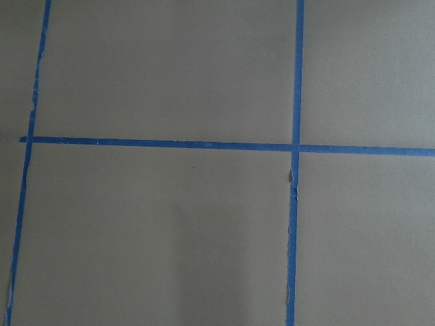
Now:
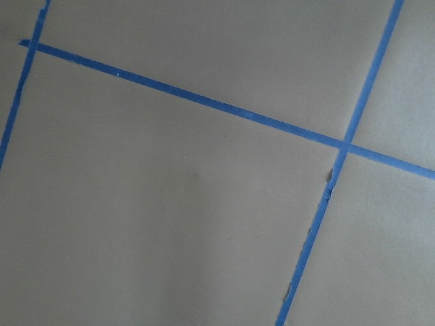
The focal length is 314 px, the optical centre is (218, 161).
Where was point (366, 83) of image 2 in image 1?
[295, 92]
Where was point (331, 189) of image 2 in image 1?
[295, 188]
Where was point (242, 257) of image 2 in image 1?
[236, 270]
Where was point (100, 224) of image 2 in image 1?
[107, 273]
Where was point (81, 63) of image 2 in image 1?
[67, 143]
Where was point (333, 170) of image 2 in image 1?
[291, 170]
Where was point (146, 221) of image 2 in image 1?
[145, 259]
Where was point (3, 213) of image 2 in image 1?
[26, 284]
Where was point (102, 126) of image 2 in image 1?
[93, 188]
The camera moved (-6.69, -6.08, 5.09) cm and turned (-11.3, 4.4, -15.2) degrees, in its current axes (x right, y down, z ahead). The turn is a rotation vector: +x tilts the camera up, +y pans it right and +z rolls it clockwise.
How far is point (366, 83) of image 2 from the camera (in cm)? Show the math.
Match in image 1: (295, 92)
Lens distortion: small
Corrected for the turn = (295, 92) rotated by (11.3, -4.4, 15.2) degrees = (298, 47)
Shift in x = 298 - 366 = -68 px
Pixels from centre = 298 - 218 = 80 px
Depth = (focal length × move right - pixels from centre × move ahead) / shift = (314 × (-6.69) - 80 × 5.09) / (-68) = (-2100.66 - 407.2) / (-68) = -2507.86 / (-68) = 36.9 cm
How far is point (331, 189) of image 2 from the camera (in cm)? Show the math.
Match in image 1: (295, 188)
Lens distortion: small
Corrected for the turn = (295, 188) rotated by (11.3, -4.4, 15.2) degrees = (268, 142)
Shift in x = 268 - 331 = -63 px
Pixels from centre = 268 - 218 = 50 px
Depth = (focal length × move right - pixels from centre × move ahead) / shift = (314 × (-6.69) - 50 × 5.09) / (-63) = (-2100.66 - 254.5) / (-63) = -2355.16 / (-63) = 37.4 cm
